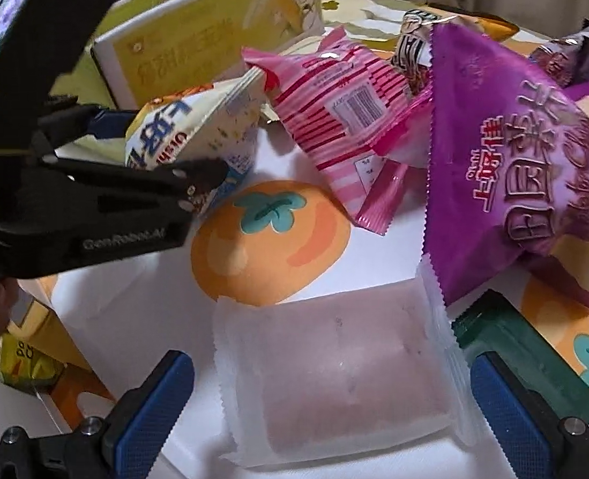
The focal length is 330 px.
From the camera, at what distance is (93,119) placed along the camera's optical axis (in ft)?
0.498

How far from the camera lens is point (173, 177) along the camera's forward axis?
13.5 cm

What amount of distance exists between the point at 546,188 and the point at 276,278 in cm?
13.5

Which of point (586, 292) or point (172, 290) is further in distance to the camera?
point (172, 290)

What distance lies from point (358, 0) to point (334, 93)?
115.6cm

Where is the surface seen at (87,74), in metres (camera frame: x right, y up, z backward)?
(-0.154, 0.122, -0.183)

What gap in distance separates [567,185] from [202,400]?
177 mm

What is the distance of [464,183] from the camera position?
0.384 feet

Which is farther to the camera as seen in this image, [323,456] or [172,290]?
[172,290]

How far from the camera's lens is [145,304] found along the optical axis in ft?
0.595

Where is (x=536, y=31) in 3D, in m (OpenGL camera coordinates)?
(0.880, 0.824, -0.806)

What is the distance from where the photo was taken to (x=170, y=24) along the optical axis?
198 mm

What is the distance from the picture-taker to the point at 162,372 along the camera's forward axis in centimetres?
9.0

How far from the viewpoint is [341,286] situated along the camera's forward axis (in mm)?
166

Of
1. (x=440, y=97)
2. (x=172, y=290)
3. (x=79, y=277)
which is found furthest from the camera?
(x=79, y=277)

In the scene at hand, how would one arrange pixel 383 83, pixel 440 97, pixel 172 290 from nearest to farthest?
pixel 440 97, pixel 383 83, pixel 172 290

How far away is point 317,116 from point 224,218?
88 millimetres

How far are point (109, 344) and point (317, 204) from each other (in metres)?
0.154

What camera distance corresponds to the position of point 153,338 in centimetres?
16.7

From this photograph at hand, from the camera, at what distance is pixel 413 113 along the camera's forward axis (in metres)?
0.147

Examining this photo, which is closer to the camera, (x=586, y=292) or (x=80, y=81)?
(x=586, y=292)

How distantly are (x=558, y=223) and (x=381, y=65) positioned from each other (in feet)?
0.423

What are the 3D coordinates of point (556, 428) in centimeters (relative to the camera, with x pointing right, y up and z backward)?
(6.4, -4.6, -5.2)
